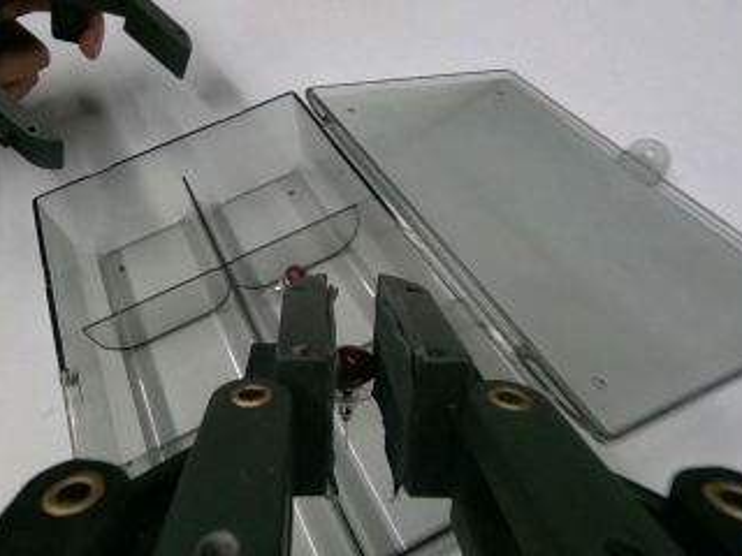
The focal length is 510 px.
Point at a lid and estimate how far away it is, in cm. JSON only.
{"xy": [631, 302], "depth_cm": 19.0}
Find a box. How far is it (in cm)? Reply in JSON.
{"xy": [437, 179], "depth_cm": 24.1}
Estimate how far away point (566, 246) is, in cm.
20.8
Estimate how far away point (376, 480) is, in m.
0.167
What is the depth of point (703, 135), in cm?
23.2
